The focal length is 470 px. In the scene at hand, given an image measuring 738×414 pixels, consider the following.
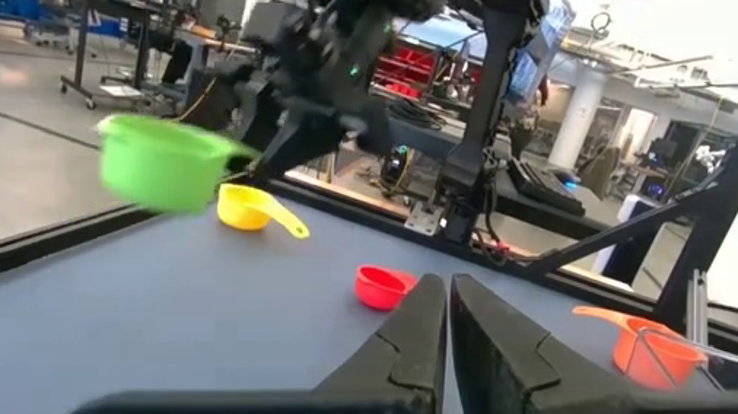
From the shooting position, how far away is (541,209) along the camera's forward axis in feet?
3.53

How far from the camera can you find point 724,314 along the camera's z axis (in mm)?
792

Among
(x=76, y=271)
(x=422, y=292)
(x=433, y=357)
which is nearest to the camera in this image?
(x=433, y=357)

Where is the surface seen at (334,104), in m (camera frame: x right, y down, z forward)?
(-0.027, -0.083, 0.387)

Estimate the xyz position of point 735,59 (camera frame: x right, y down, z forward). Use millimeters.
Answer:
(3100, -1254, 3739)

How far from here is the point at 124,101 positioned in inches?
181.93

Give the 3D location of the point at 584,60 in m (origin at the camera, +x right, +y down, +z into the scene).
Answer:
(1.914, -1.304, 4.061)

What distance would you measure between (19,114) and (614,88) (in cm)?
482.7

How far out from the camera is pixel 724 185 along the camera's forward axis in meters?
0.65

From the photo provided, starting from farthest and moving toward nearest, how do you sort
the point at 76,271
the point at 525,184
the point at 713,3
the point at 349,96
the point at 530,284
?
the point at 713,3
the point at 525,184
the point at 530,284
the point at 76,271
the point at 349,96

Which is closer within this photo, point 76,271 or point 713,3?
point 76,271

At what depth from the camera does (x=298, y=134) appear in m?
0.40

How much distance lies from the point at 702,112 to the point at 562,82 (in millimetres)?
1250

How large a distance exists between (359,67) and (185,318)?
26.9cm

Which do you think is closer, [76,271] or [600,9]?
[76,271]

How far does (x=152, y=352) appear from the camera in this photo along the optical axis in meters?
0.37

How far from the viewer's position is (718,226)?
2.155ft

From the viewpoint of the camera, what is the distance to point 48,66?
17.592 ft

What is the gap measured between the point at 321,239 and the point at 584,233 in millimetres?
697

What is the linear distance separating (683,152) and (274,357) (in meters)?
4.70

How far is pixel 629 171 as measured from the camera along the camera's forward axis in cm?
406.4

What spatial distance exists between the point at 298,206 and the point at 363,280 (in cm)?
30.1

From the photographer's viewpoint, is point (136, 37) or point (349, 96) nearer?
point (349, 96)
